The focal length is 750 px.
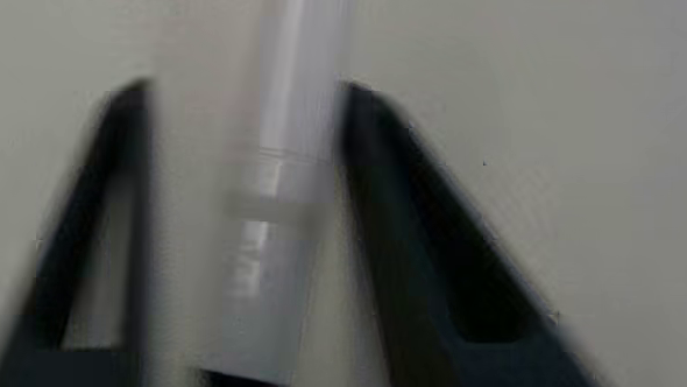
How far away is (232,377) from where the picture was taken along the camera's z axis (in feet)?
0.366

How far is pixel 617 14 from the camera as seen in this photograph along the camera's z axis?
0.146m

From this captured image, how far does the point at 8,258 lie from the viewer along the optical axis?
0.385 ft

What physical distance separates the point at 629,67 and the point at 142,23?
87 mm

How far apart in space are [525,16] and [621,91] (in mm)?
21

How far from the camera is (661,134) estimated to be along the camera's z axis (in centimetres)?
14.2

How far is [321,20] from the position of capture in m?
0.121

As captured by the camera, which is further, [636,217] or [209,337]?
[636,217]

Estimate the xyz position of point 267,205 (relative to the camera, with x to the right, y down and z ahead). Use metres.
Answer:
(-0.012, 0.002, 0.113)

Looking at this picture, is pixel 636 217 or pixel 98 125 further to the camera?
pixel 636 217

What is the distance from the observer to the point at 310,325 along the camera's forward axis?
11.8cm

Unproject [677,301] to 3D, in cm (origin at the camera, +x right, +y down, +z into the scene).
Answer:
(5.3, 1.7, 13.5)

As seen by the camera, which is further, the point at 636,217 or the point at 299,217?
the point at 636,217

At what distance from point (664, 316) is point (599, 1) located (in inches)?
2.21

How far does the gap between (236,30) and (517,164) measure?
0.054 metres

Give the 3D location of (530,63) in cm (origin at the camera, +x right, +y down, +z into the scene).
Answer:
(3.2, -2.3, 14.1)

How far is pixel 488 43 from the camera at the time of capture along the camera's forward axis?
14.1 cm

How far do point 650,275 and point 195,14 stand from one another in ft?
0.290

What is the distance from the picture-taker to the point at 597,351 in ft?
0.431

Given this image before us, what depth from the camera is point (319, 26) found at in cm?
12.0
